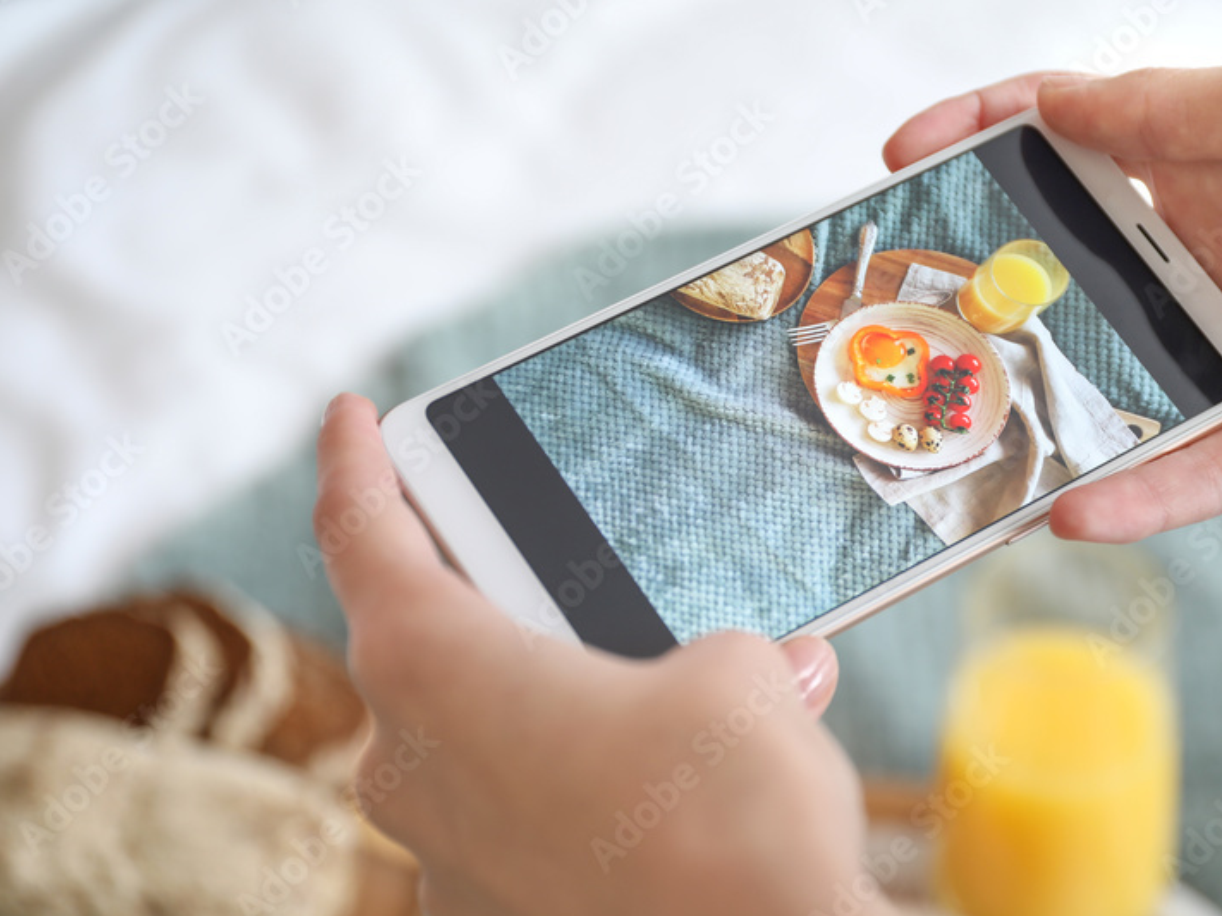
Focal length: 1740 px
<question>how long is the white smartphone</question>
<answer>16.8 centimeters</answer>
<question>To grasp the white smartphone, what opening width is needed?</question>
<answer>8.0 centimeters</answer>
